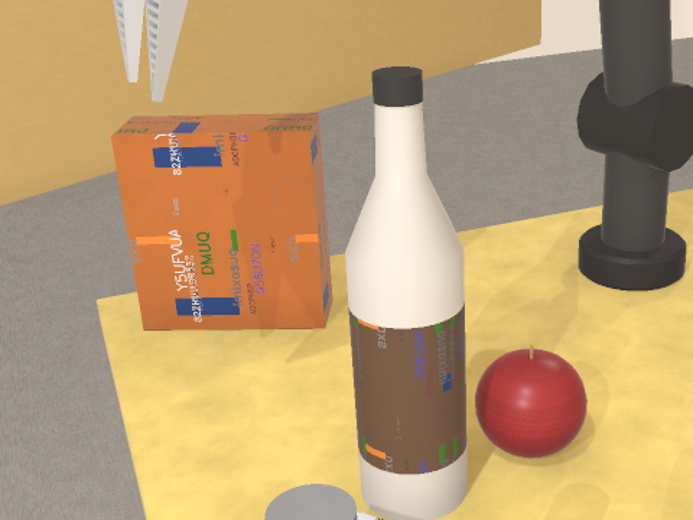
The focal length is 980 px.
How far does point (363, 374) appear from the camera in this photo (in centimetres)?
63.7

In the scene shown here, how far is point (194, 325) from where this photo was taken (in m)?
0.95

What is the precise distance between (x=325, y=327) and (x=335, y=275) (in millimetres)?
120

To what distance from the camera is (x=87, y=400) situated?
243.6cm

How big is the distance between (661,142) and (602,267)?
0.14 metres

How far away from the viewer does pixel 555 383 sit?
2.253 feet

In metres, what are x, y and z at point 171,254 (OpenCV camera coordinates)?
(-0.161, -0.005, 0.918)

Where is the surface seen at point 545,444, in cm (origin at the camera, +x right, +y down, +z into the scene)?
(14.1, 13.1, 68.9)

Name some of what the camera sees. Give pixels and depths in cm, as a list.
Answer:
- bottle (407, 321): 60.3 cm
- box (225, 220): 89.8 cm

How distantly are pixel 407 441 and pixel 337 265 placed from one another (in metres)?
0.45

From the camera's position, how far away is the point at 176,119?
2.999 feet

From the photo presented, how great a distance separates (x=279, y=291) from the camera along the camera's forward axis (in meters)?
0.92

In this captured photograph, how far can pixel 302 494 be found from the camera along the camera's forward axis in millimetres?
330

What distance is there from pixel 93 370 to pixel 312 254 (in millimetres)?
1804

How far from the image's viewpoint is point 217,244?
90.9cm
